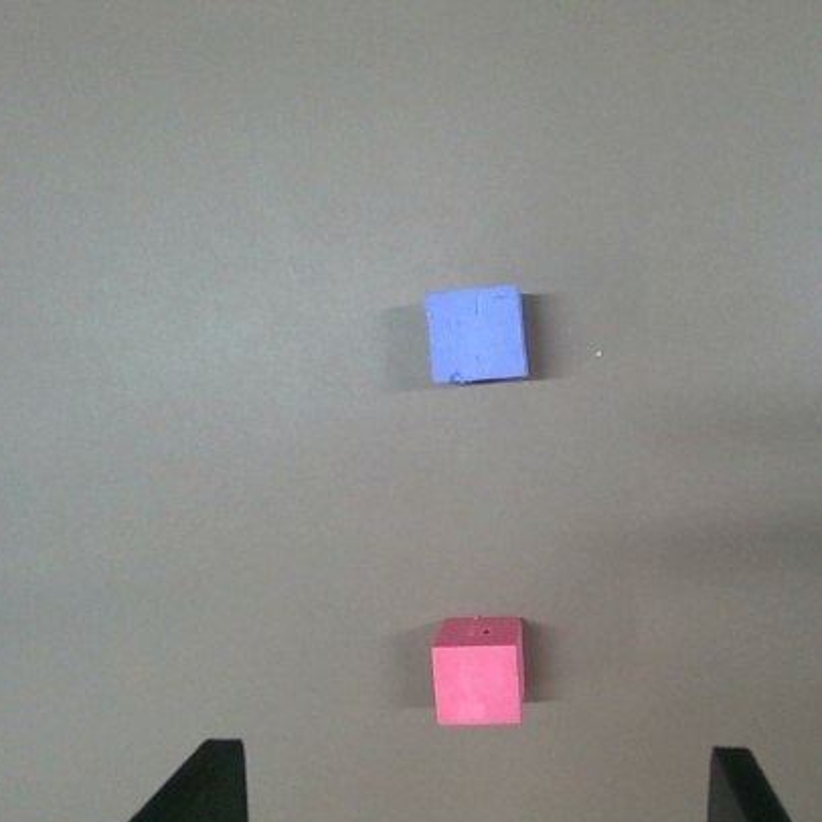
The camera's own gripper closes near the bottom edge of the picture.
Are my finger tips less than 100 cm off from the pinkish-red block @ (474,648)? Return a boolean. true
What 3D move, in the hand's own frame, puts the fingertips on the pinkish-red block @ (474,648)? 2.8 cm left, 7.9 cm down, 37.9 cm forward
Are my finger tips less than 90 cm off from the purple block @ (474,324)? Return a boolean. true
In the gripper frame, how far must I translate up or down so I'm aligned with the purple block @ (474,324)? 14.2 cm up
